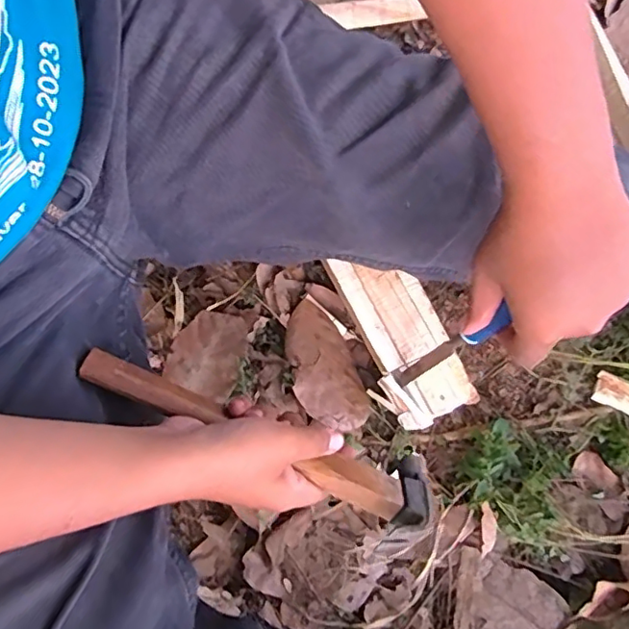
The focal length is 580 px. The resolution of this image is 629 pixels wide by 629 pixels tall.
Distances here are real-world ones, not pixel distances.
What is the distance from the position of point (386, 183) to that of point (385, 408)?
0.260m

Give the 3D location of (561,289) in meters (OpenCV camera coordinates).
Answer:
(0.141, -0.015, 0.331)

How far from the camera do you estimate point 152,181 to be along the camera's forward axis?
1.340 feet

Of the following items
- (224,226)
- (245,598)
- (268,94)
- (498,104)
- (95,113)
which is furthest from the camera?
(245,598)

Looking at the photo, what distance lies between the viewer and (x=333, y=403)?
0.582m

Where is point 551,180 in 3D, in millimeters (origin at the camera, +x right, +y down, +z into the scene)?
(124, -70, 303)

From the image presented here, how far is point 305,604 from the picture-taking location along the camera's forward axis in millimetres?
564

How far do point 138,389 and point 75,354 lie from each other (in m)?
0.048

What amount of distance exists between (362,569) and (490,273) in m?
0.347

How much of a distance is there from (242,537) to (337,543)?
0.095 metres

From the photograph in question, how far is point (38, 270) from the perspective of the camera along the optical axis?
35.3 cm

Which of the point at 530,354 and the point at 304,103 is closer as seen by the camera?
the point at 530,354

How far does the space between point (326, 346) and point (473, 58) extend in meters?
0.363

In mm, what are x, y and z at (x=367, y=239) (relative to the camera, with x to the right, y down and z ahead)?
(43, -60, 467)

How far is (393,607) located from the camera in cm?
56.4

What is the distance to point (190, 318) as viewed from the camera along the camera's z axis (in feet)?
1.983

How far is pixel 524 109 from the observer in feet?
0.921

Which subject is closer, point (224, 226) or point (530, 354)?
point (530, 354)

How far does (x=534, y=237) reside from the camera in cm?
32.3

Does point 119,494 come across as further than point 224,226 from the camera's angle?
No

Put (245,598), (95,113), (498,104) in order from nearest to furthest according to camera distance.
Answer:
(498,104)
(95,113)
(245,598)

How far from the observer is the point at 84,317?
0.406 metres

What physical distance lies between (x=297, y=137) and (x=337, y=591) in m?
0.427
